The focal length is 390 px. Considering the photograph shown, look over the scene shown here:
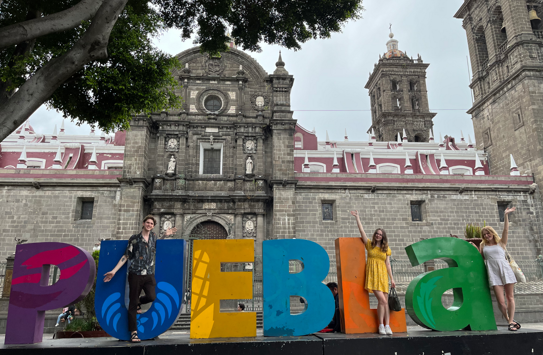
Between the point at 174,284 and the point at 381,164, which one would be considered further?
the point at 381,164

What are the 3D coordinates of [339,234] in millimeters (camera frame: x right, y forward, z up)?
(3213, 18344, -2688)

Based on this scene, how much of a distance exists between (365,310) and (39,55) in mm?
7802

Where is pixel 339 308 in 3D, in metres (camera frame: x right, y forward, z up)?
(1.00, 5.70, -1.92)

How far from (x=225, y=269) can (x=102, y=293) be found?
41.9 ft

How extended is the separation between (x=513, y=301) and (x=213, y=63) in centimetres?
1812

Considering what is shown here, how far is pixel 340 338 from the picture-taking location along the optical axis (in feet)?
15.2

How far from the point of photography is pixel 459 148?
28250 mm

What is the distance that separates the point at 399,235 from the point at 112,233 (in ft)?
43.7

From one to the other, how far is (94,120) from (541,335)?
9.06 meters

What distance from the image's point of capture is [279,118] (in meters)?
19.3

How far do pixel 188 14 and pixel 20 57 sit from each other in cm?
432

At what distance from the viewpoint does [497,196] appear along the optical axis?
775 inches

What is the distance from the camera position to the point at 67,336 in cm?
863

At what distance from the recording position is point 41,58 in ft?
25.9

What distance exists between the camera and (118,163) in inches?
886

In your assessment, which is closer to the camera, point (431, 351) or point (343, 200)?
point (431, 351)

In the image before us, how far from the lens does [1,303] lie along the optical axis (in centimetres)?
1201

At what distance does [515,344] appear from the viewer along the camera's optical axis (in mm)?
4875

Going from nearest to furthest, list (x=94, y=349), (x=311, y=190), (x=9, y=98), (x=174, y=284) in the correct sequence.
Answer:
1. (x=94, y=349)
2. (x=174, y=284)
3. (x=9, y=98)
4. (x=311, y=190)

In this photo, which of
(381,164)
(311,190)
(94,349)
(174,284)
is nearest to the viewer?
(94,349)

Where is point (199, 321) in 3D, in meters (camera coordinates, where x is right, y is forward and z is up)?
(-0.96, 5.16, -1.91)

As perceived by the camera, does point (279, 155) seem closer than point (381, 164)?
Yes
